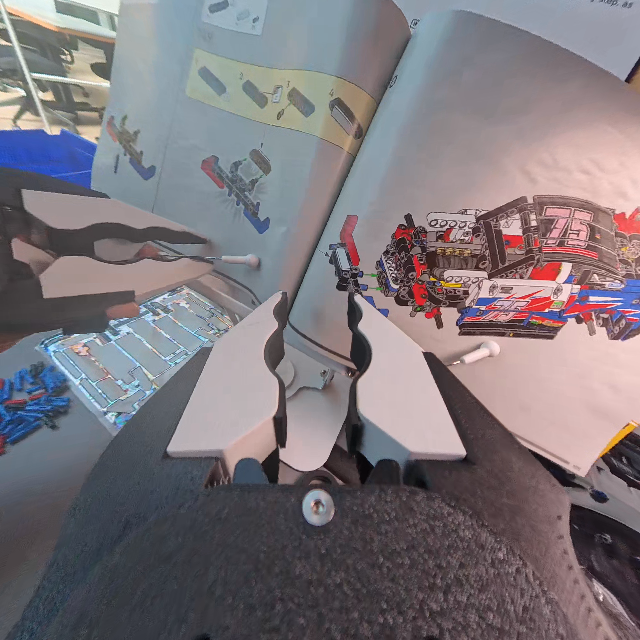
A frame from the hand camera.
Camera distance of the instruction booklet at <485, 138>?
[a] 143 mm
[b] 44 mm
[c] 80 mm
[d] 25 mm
[a] 143 mm
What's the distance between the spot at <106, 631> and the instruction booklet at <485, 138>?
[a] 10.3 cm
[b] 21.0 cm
[b] 21.0 cm
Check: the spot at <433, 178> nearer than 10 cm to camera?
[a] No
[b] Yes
[a] No
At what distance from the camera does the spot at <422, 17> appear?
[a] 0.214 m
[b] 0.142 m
[b] 0.142 m
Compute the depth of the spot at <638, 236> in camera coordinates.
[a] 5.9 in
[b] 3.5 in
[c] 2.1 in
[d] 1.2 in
[a] 5.9 in
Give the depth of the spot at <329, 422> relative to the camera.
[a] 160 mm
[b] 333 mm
[b] 333 mm
